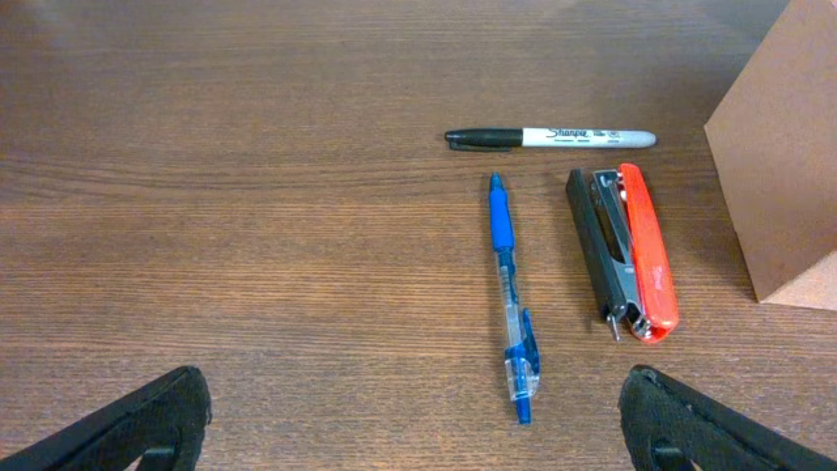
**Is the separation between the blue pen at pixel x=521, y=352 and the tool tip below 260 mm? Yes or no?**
Yes.

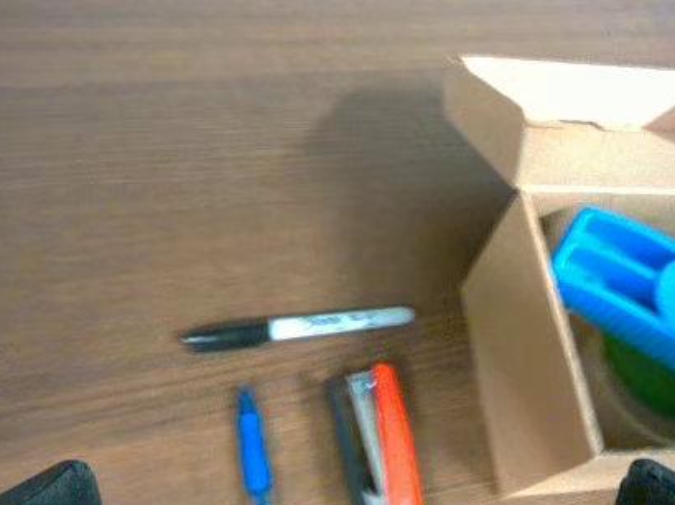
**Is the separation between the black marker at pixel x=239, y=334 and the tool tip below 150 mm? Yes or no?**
No.

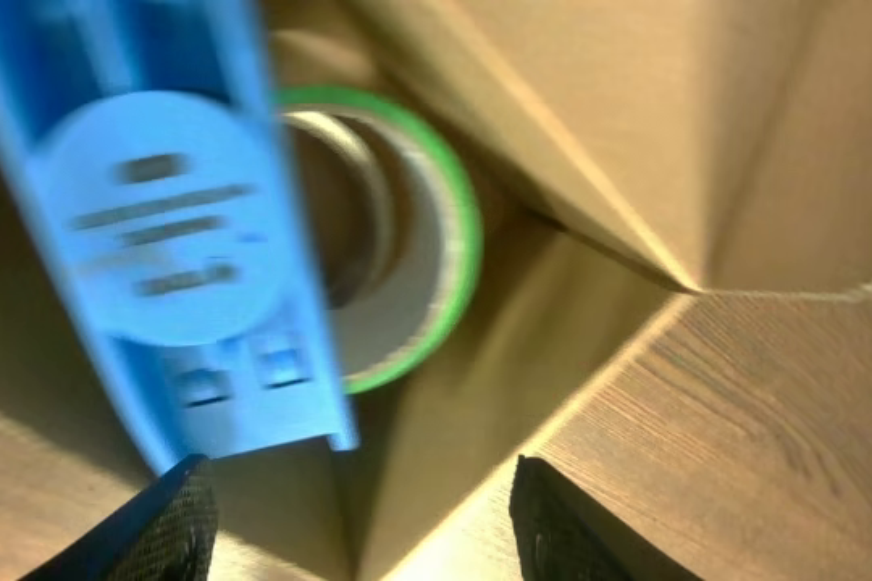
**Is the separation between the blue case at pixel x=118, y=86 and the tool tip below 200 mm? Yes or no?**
Yes.

